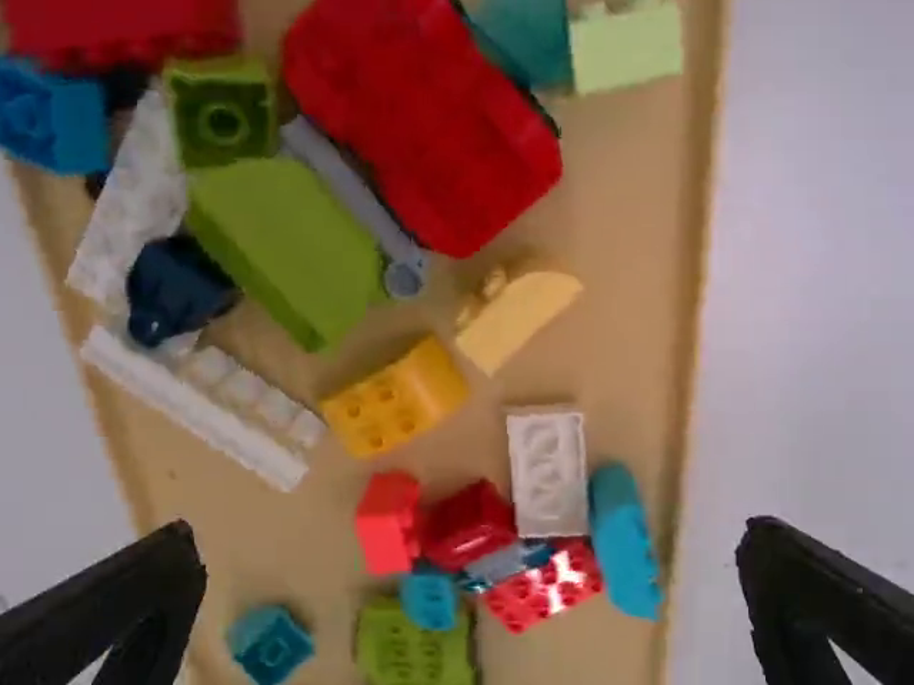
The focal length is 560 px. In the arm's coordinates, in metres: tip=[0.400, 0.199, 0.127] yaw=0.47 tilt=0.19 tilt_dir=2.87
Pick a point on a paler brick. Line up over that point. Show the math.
Paler brick: pixel (517, 316)
Where the gripper would land: (514, 341)
Gap right in the image ~ 0.001 m
Gap up in the image ~ 0.009 m
Image right, in the arm's axes = (cos(yaw), sin(yaw)) = (cos(0.47), sin(0.47)) = (0.892, 0.453)
Image up, in the arm's axes = (-sin(yaw), cos(yaw)) = (-0.453, 0.892)
Move = gap right * image right + gap up * image up = 0.001 * (0.892, 0.453) + 0.009 * (-0.453, 0.892) = (-0.003, 0.008) m
Goal = tip + move = (0.400, 0.199) + (-0.003, 0.008) = (0.397, 0.207) m
Length of the move = sqrt((-0.003)**2 + 0.008**2) = 0.009 m
Lined up to begin with (within 0.02 m)? 0.009 < 0.02, so yes
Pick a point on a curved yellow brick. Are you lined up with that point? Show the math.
Curved yellow brick: pixel (393, 400)
Where the gripper would land: (514, 341)
Gap right in the image ~ -0.049 m
Gap up in the image ~ -0.031 m
Image right, in the arm's axes = (cos(yaw), sin(yaw)) = (cos(0.47), sin(0.47)) = (0.892, 0.453)
Image up, in the arm's axes = (-sin(yaw), cos(yaw)) = (-0.453, 0.892)
Move = gap right * image right + gap up * image up = -0.049 * (0.892, 0.453) + (-0.031) * (-0.453, 0.892) = (-0.030, -0.050) m
Goal = tip + move = (0.400, 0.199) + (-0.030, -0.050) = (0.370, 0.149) m
Length of the move = sqrt((-0.030)**2 + (-0.050)**2) = 0.058 m
Lined up (within 0.02 m)? 0.058 >= 0.02, so no
